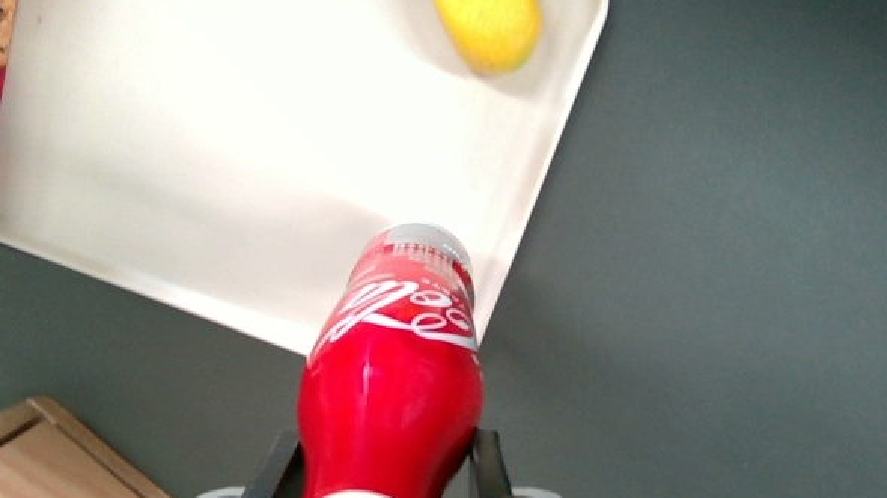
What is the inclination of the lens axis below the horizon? 79°.
